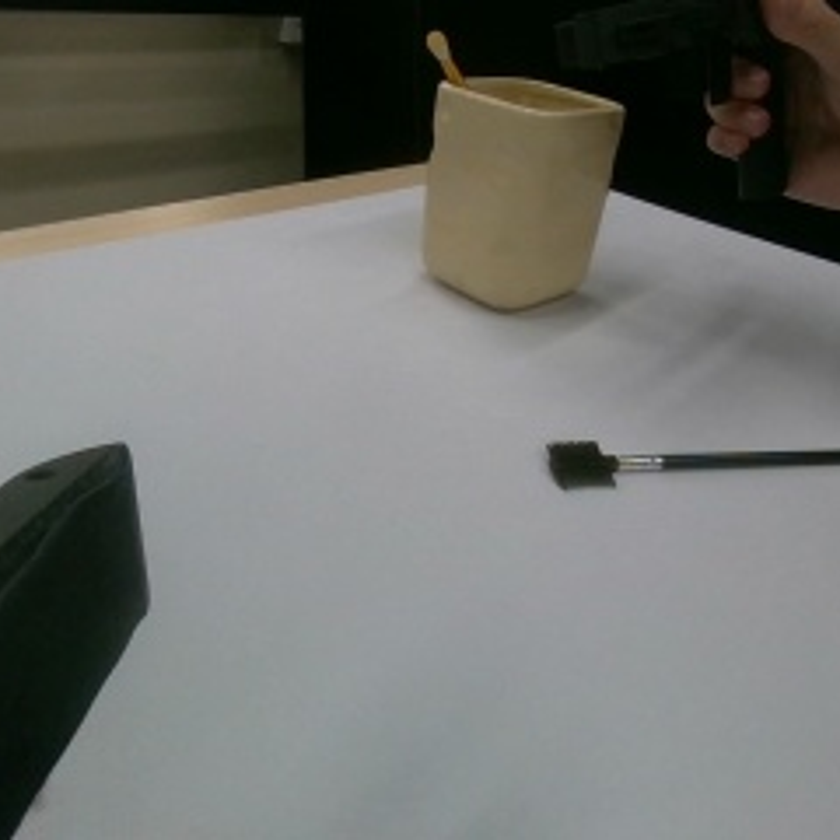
How much jaw opening does the cream square ceramic cup @ (526, 131) require?
a: 17 centimetres b: 28 centimetres c: 10 centimetres d: 6 centimetres
c: 10 centimetres
